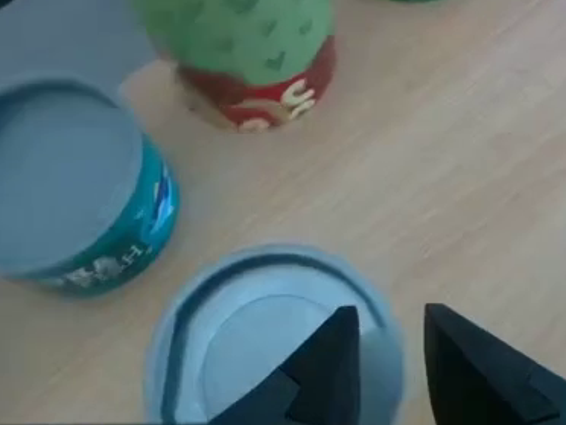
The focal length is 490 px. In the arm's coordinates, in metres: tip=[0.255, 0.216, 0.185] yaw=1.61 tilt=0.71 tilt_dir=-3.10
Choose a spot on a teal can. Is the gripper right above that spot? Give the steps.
Teal can: at (52, 189)
Going straight down, the gripper lands at: (386, 340)
Offset right in the image ≈ -0.096 m
Offset up in the image ≈ 0.045 m
Image right, in the arm's axes = (cos(yaw), sin(yaw)) = (cos(1.61), sin(1.61)) = (-0.039, 0.999)
Image up, in the arm's axes = (-sin(yaw), cos(yaw)) = (-0.999, -0.039)
Move = offset right × image right + offset up × image up = -0.096 × (-0.039, 0.999) + 0.045 × (-0.999, -0.039) = (-0.041, -0.098) m
Target = tip + move = (0.255, 0.216) + (-0.041, -0.098) = (0.214, 0.118) m
Length of the move = √((-0.041)² + (-0.098)²) = 0.106 m
Lined up (within 0.02 m)? 0.106 ≥ 0.02, so no
